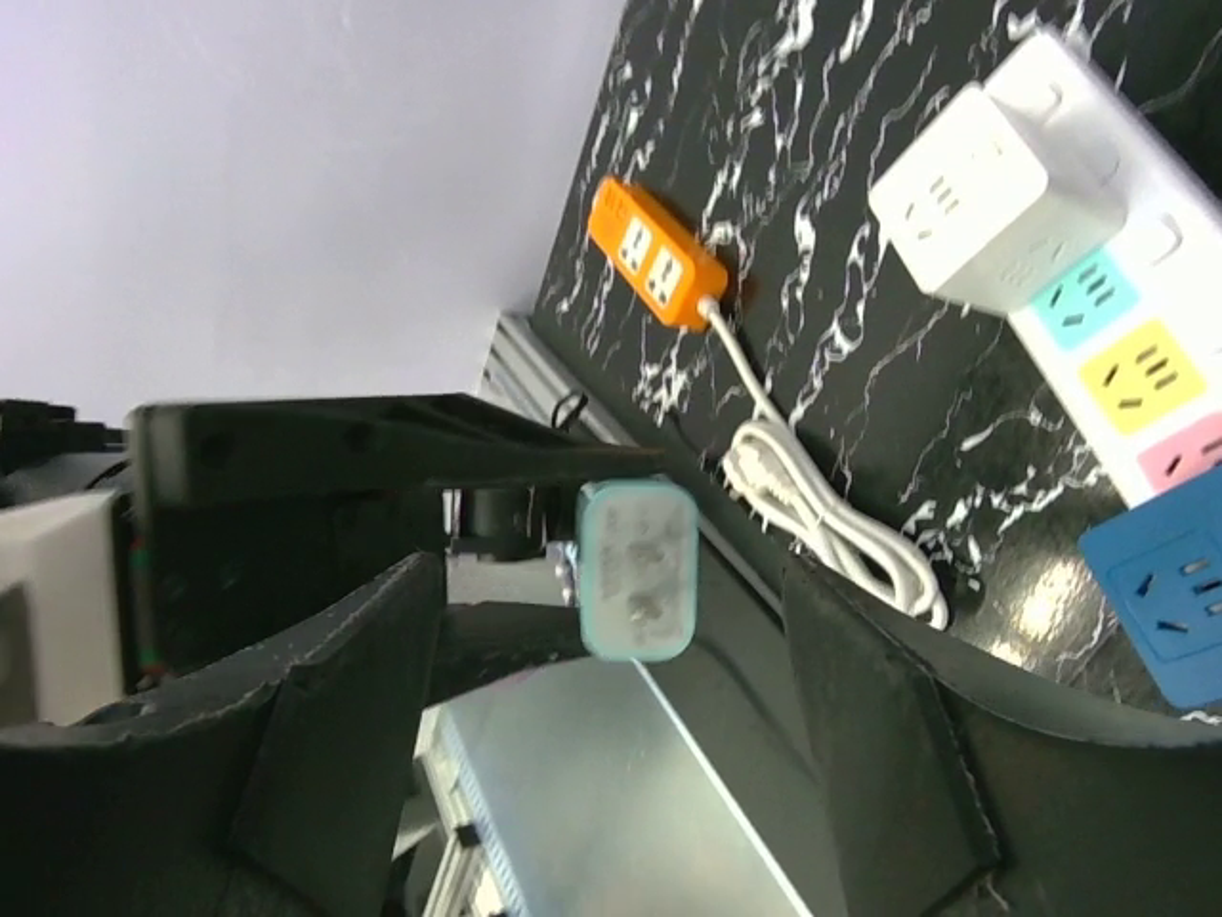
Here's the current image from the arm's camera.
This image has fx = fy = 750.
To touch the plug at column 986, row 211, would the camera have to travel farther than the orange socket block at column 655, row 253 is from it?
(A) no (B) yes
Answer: (A)
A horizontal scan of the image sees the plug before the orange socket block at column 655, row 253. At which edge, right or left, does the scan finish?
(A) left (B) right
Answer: (A)
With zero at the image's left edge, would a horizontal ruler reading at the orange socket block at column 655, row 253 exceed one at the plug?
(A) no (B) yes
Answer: (A)
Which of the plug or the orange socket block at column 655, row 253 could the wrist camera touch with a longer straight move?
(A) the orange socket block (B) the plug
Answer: (A)
